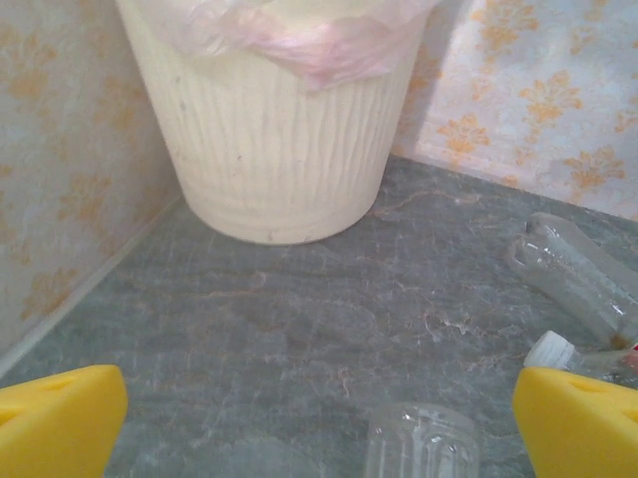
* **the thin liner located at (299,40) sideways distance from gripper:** 0.5 inches left
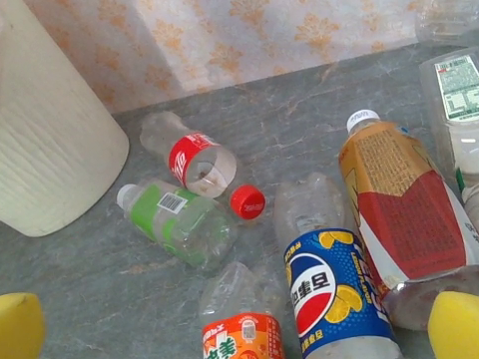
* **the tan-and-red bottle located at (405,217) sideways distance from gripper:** 4.1 inches right
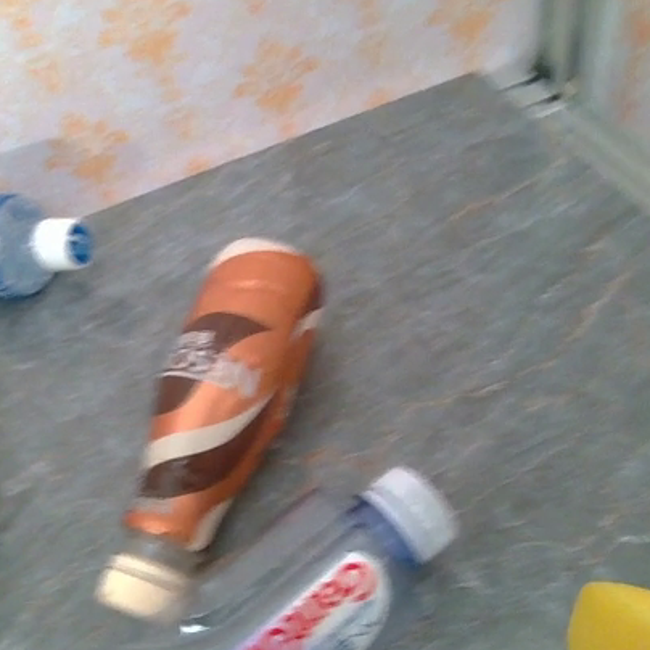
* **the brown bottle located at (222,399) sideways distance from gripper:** 0.5 inches left
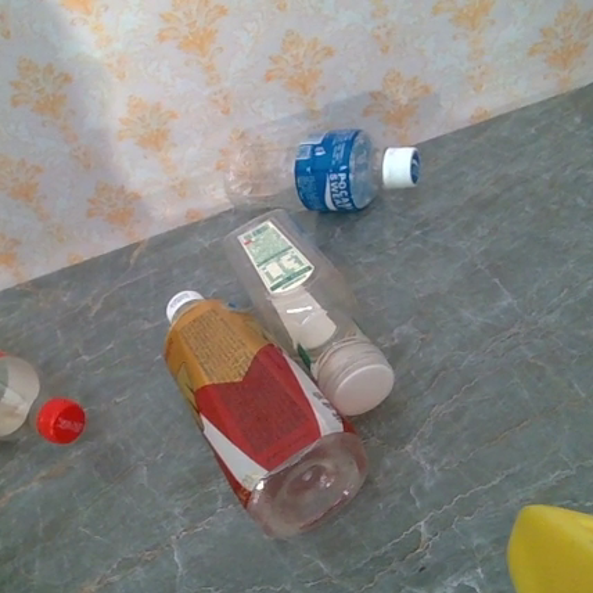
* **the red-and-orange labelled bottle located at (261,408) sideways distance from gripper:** 0.4 inches right
